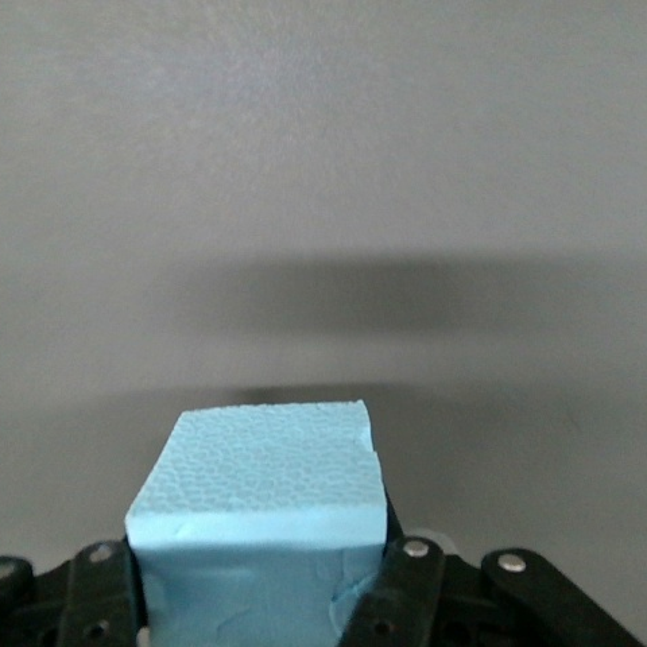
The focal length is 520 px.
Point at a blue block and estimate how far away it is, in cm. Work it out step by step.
Pixel: (256, 519)
Endpoints: (127, 531), (386, 522)
Size in pixels = √((386 − 127)² + (531 − 522)²) = 259 px
Physical size ≈ 5.7 cm
Depth = focal length × physical size / size in pixels = 520 × 5.7 / 259 = 11.4 cm
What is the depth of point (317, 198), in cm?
19.3
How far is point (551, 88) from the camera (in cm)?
18.3
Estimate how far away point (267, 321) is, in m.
0.205
